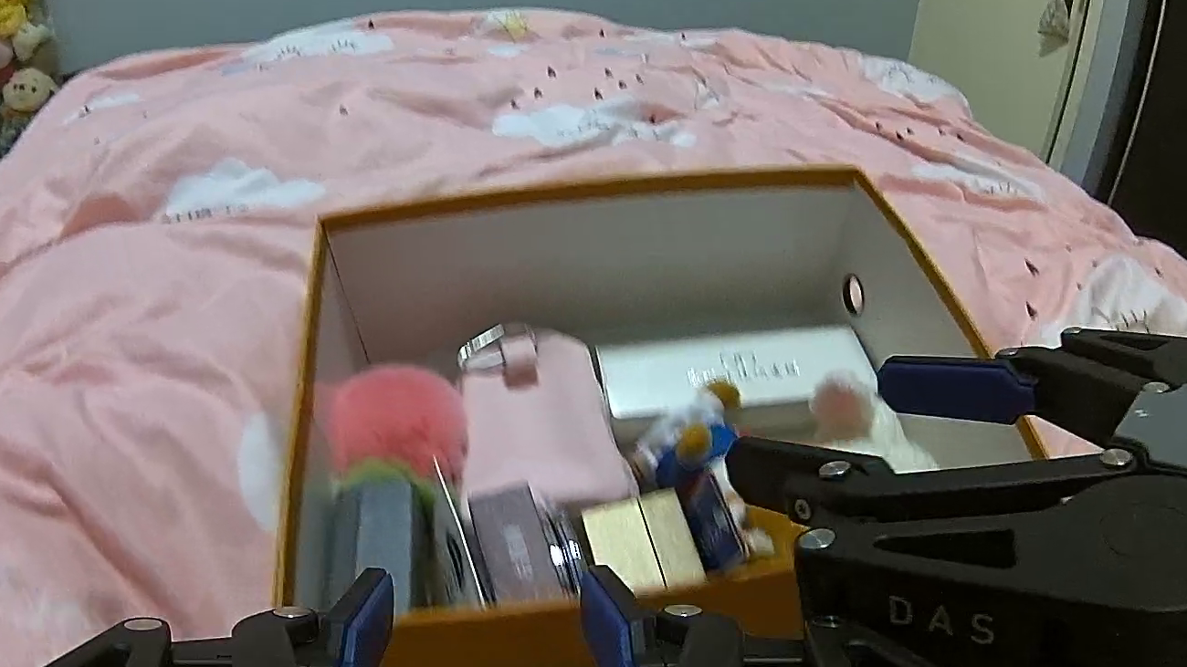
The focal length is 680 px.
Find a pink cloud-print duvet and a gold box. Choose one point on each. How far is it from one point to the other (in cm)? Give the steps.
Pink cloud-print duvet: at (123, 323), depth ~ 36.6 cm
Gold box: at (642, 542), depth ~ 26.8 cm
Offset across the image ~ 30.3 cm
Depth offset = 36.6 - 26.8 = 9.8 cm
Straight-line distance = sqrt(offset across the image**2 + depth offset**2) = sqrt(30.3**2 + 9.8**2) = 31.8 cm
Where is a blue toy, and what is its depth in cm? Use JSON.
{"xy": [698, 459], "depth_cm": 28.3}
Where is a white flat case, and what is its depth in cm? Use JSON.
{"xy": [734, 374], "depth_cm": 35.2}
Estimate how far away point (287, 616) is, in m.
0.102
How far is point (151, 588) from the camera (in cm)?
24.9
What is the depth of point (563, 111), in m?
0.691
